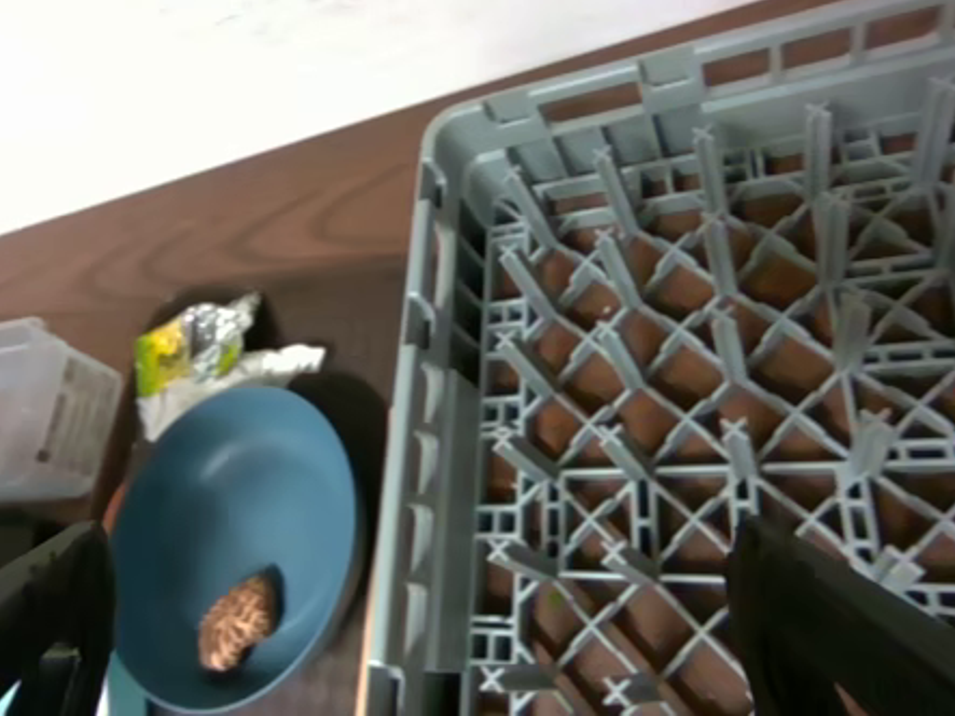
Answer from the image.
Q1. To grab the rack @ (781, 372), do I steer left or right? Reply in plain English.
A1. From what I can see, right.

Q2. What's the remaining forward stroke to the rack @ (781, 372)? Reply in plain English.
A2. 260 mm in the pointing direction.

